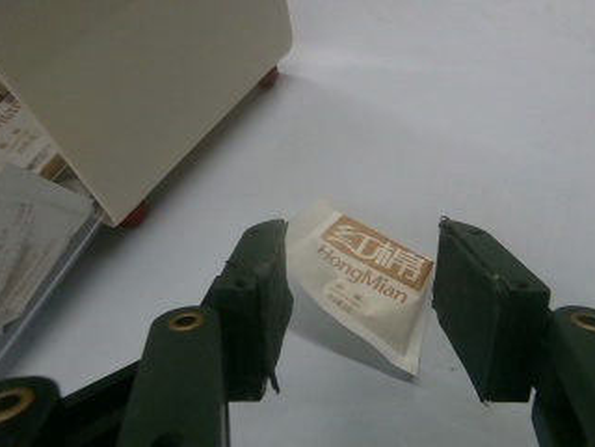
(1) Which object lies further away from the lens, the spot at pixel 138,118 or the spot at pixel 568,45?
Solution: That's the spot at pixel 568,45.
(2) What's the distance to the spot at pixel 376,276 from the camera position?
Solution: It's roughly 0.147 m from the lens.
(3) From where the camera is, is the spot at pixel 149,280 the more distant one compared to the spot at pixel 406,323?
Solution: yes
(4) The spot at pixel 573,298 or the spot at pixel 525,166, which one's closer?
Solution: The spot at pixel 573,298 is nearer the lens.
